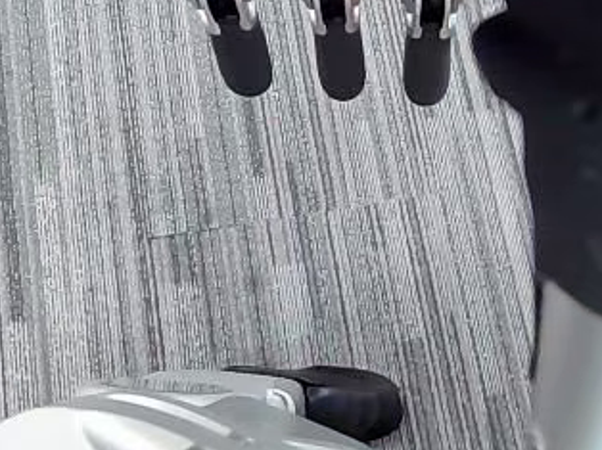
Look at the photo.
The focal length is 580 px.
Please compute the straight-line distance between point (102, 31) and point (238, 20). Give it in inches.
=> Approximately 20.4 inches
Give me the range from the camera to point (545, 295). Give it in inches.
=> Approximately 2.6 inches
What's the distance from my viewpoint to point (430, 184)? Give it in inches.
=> Approximately 24.2 inches
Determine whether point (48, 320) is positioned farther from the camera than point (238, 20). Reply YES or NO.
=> YES
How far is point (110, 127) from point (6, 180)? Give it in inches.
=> Approximately 4.1 inches
